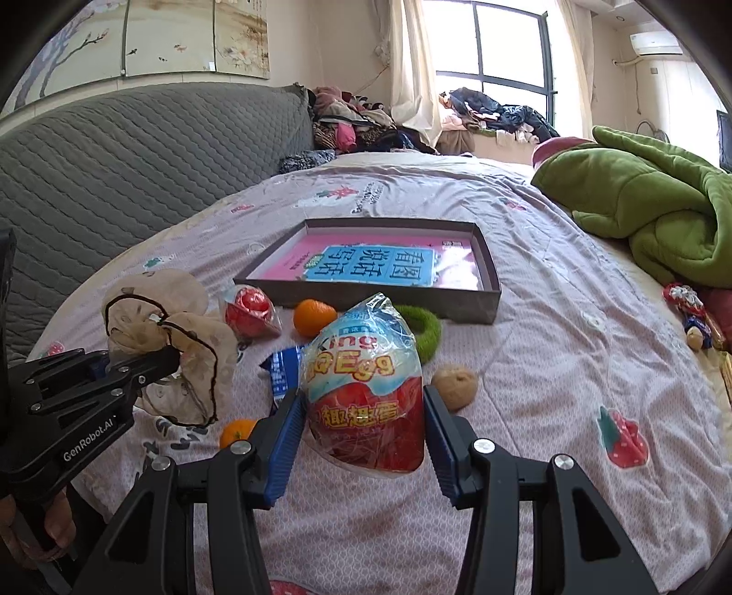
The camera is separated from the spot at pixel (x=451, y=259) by 37 centimetres.
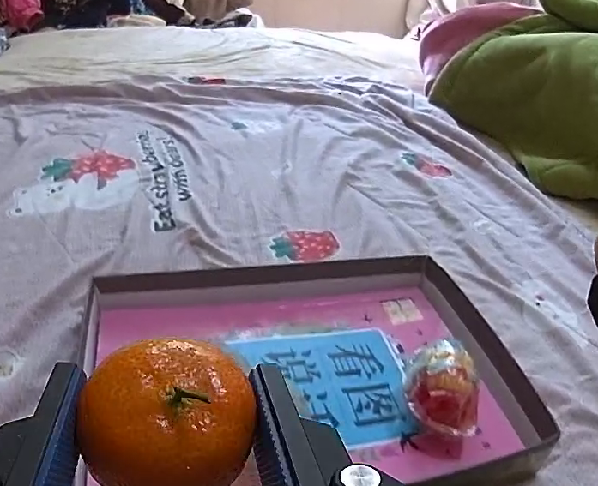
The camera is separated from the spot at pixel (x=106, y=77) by 101 centimetres.
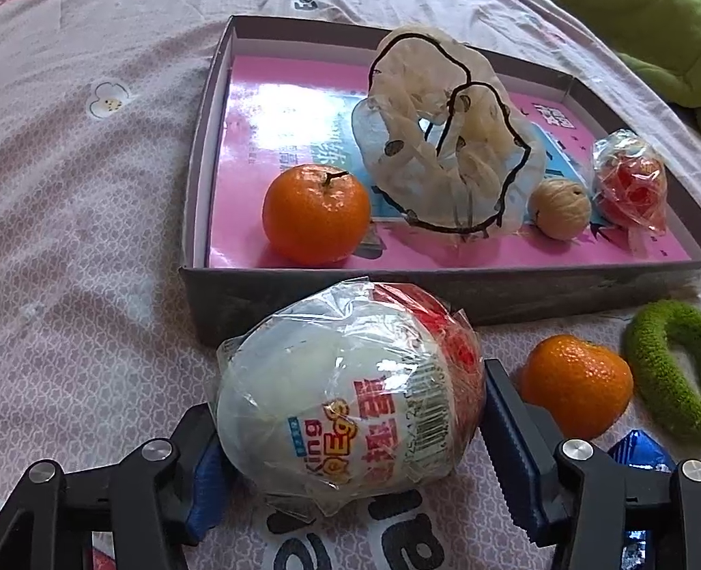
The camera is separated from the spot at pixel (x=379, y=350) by 8 centimetres.
